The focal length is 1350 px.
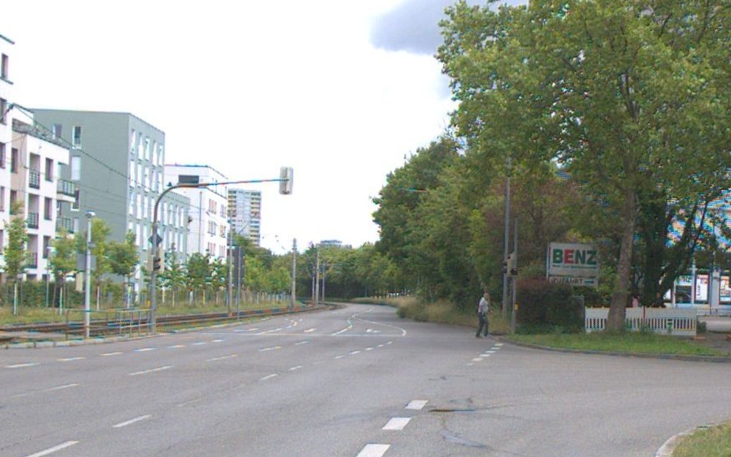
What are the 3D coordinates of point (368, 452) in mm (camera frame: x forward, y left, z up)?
(13263, -25, -2097)

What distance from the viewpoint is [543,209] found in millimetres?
59297

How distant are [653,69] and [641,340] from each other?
370 inches

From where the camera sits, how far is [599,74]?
4199 cm

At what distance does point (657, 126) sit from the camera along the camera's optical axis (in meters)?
43.8

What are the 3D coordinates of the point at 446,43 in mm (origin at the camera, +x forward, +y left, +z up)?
(44283, -2645, 5746)

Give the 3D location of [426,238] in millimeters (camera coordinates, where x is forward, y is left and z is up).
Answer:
(75531, -3414, -559)

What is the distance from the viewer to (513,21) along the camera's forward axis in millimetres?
44072

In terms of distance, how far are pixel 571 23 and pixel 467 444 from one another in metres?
35.2

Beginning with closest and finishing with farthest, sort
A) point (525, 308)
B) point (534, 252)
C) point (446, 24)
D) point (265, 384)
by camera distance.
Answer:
1. point (265, 384)
2. point (446, 24)
3. point (525, 308)
4. point (534, 252)

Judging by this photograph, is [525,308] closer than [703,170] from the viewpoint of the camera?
No

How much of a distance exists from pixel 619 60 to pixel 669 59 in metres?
3.10

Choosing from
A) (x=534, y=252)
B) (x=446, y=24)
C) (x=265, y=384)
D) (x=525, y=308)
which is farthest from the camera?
(x=534, y=252)

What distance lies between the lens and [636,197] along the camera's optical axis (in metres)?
46.3

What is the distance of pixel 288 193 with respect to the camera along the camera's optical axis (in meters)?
53.6

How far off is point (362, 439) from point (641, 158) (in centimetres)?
3078

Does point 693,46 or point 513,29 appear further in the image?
point 513,29

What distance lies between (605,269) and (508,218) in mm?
12756

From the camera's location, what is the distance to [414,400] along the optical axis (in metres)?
19.8

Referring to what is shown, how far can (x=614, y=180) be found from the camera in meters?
46.2

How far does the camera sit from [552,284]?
5350 centimetres

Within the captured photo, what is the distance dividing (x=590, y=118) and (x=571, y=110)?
1357 mm

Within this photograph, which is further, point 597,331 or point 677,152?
point 597,331
